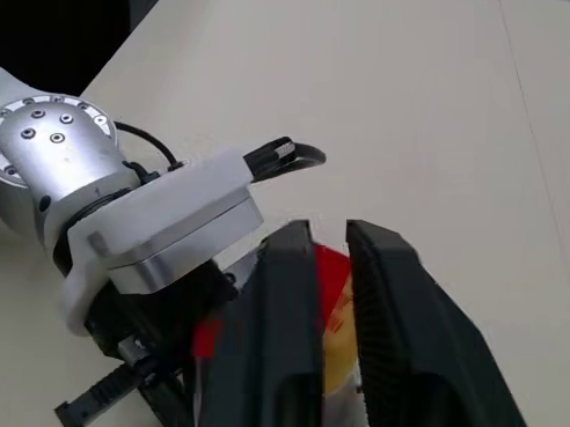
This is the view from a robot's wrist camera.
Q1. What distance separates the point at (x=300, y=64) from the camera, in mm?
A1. Approximately 434 mm.

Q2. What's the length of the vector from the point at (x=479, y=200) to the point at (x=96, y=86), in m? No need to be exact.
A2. Around 0.33 m, point to point.

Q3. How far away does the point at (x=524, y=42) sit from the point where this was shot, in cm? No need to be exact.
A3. Roughly 50 cm from the viewpoint.

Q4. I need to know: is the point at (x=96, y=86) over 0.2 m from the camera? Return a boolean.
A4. true

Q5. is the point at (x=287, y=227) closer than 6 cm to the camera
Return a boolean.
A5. false

